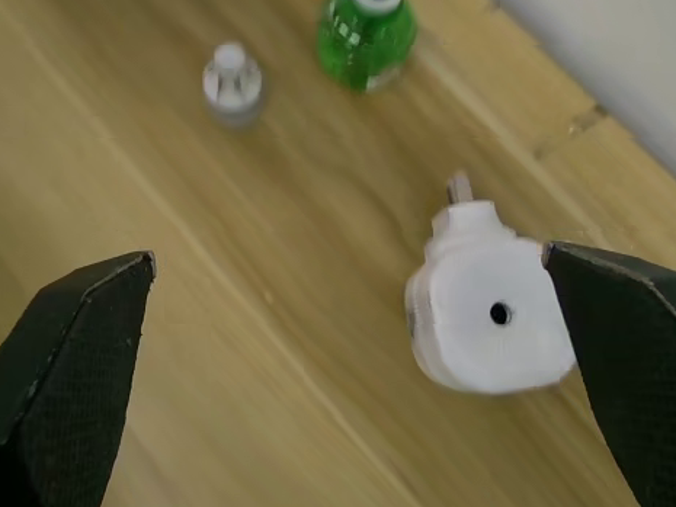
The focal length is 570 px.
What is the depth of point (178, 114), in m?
0.259
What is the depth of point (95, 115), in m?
0.254
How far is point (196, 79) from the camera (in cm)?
26.4
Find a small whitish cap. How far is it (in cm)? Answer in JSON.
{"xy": [233, 82], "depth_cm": 24.6}
